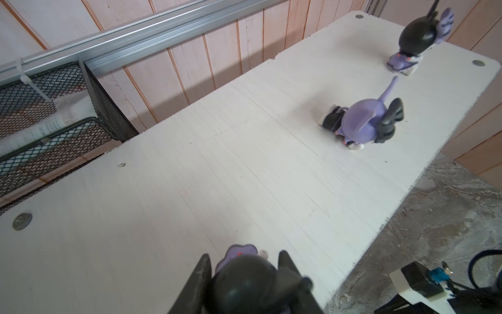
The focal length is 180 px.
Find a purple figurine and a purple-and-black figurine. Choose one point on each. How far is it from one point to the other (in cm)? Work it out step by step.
Purple figurine: pixel (365, 122), depth ~ 12.8 cm
Purple-and-black figurine: pixel (426, 32), depth ~ 17.2 cm
Gap across the image ~ 12.8 cm
Depth gap = 17.2 - 12.8 = 4.4 cm
Total distance = sqrt(gap across the image**2 + depth gap**2) = sqrt(12.8**2 + 4.4**2) = 13.5 cm
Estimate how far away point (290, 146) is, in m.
0.16
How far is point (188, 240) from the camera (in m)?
0.12
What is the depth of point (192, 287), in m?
0.07
